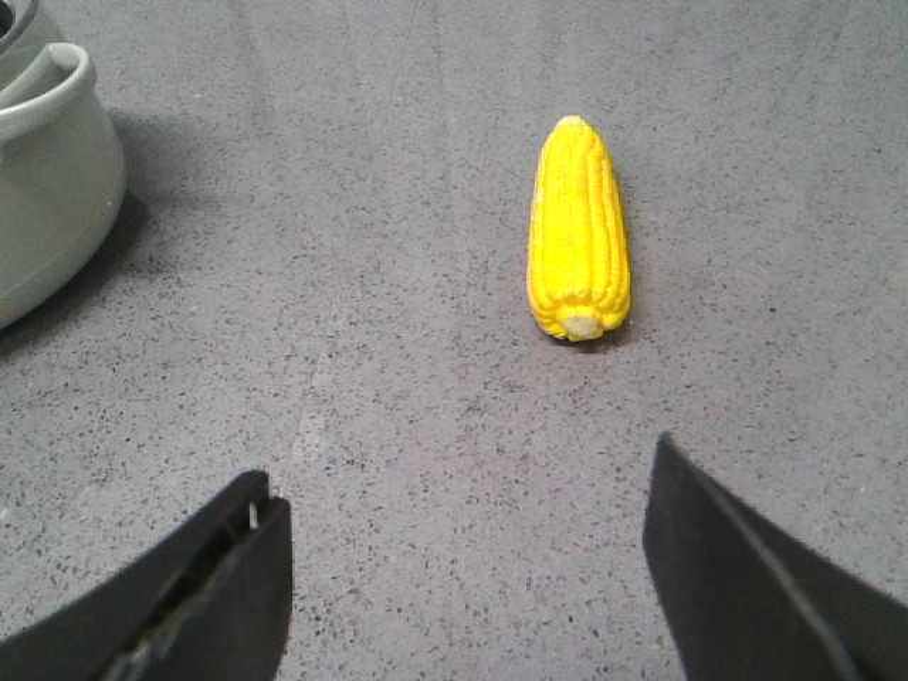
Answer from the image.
12 centimetres forward along the gripper axis — would that still leave it short of the corn?
yes
Determine the left-right offset of the corn from the fingertips.
Just about 6 centimetres right.
